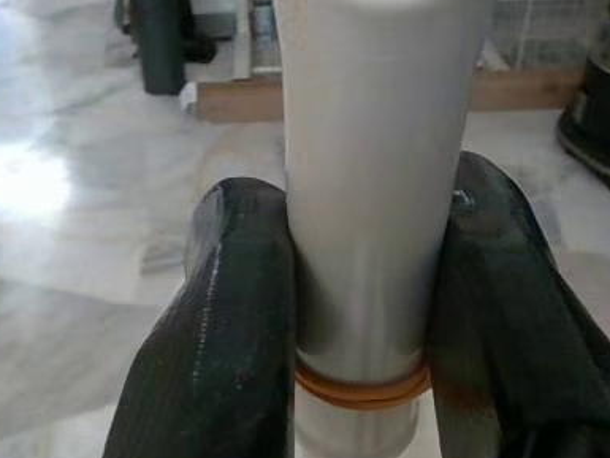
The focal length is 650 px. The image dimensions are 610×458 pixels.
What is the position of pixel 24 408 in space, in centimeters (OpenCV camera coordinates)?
(-41.2, 26.1, 97.8)

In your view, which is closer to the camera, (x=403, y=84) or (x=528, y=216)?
(x=403, y=84)

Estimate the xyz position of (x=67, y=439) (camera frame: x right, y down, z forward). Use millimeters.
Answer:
(-335, 295, 941)

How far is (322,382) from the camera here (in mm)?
94

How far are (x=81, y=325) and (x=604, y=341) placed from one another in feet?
3.647

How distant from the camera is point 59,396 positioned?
99.1 cm

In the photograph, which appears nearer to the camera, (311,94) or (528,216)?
(311,94)

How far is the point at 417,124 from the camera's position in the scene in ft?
0.217

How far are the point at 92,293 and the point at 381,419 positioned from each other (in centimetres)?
111.6

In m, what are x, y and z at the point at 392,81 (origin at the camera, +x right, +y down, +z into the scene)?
(0.009, -0.015, 0.063)

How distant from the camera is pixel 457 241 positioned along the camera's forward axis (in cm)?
8.1

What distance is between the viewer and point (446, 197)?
76 mm

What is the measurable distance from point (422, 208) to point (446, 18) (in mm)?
22

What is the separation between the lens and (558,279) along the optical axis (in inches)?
2.92

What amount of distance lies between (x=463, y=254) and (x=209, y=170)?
1381 mm

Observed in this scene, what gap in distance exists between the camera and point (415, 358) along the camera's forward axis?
0.092 meters

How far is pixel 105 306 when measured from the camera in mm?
1124

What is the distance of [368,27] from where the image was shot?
0.060 m

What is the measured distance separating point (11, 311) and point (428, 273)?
116.7 centimetres
